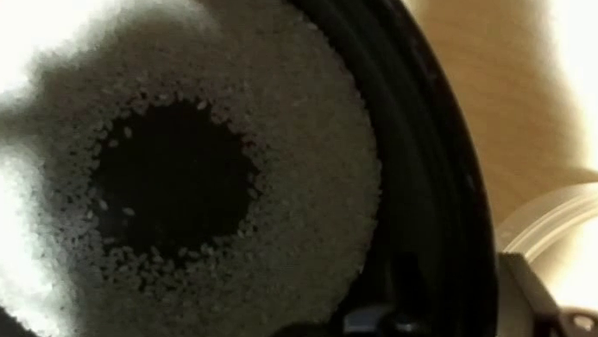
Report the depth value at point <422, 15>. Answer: approximately 27.3cm
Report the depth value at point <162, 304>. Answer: approximately 28.3cm
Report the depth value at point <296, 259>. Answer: approximately 28.0cm
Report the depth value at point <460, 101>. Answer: approximately 28.0cm
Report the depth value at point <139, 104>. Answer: approximately 27.1cm
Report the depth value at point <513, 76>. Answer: approximately 27.6cm
